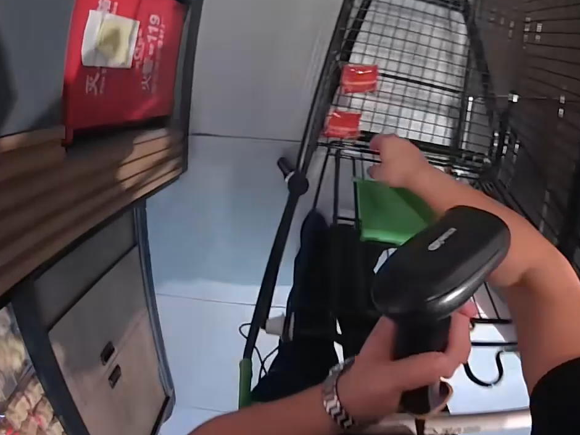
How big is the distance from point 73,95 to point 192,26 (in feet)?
1.909

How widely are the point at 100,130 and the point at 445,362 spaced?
0.742 m

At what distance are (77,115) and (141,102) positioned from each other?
27.1 cm

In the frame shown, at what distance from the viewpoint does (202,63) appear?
1.094 meters

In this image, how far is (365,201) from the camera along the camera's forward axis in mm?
591

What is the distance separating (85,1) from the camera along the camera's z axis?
1.732 feet

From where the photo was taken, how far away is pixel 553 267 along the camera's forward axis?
31.1cm

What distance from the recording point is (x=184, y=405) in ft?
4.854

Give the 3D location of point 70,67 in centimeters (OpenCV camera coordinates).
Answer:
(-40.0, -25.1, 54.8)

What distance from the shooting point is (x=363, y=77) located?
70.0 centimetres

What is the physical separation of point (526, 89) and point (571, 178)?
0.229 meters

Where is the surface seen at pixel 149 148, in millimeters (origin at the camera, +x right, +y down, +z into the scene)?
(-353, -165, 884)

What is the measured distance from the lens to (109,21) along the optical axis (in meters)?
0.609

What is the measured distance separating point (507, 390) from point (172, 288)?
1.189m

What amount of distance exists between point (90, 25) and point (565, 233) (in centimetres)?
94.1

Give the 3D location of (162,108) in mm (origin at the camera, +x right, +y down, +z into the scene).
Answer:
(-354, -286, 957)

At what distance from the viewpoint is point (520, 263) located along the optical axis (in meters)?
0.345

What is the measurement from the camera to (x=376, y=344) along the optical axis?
0.888ft
